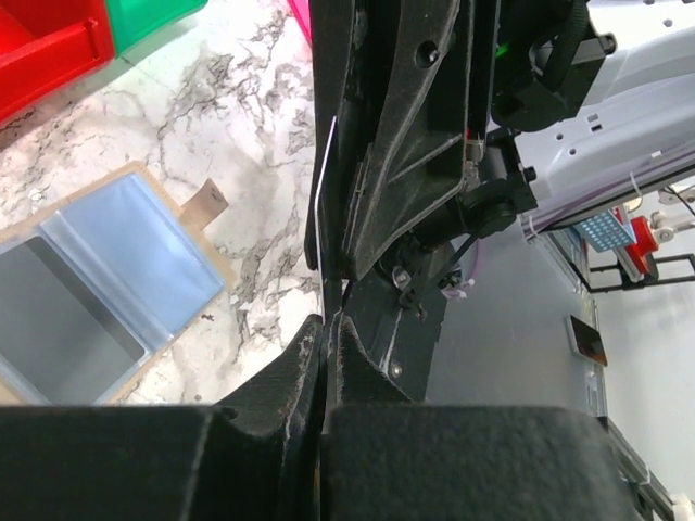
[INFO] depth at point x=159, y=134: 34 cm
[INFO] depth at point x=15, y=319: 23 cm
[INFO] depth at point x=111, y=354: 26 cm
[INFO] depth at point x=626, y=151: 40 cm
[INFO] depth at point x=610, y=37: 27 cm
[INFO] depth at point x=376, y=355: 42 cm
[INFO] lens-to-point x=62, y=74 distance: 26 cm
